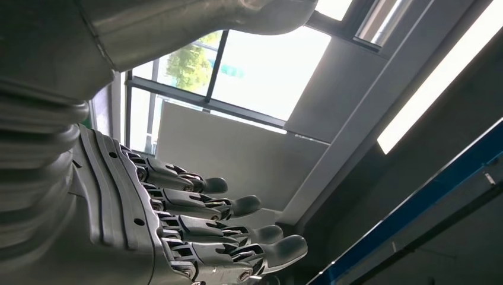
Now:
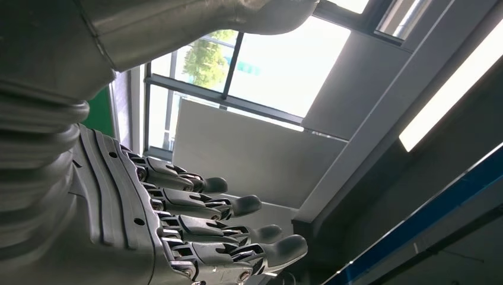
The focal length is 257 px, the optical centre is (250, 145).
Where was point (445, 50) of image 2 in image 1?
[419, 57]
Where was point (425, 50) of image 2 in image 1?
[401, 57]
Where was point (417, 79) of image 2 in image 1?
[394, 84]
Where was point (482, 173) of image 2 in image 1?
[452, 173]
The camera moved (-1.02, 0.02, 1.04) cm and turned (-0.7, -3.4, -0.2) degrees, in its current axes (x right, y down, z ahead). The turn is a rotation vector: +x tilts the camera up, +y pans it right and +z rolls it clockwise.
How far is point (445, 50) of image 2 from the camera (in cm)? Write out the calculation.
Same point in image 1: (419, 57)
Lens distortion: small
Without the rotation = (419, 57) rotated by (0.7, 3.4, 0.2) degrees = (443, 50)
Shift in x = 443 - 445 = -2 px, too small to triangulate
Estimated depth ≈ 195.9 cm
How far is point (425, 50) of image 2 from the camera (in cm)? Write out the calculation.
Same point in image 1: (401, 57)
Lens distortion: small
Without the rotation = (401, 57) rotated by (0.7, 3.4, 0.2) degrees = (423, 51)
Shift in x = 423 - 425 = -2 px, too small to triangulate
Estimated depth ≈ 197.6 cm
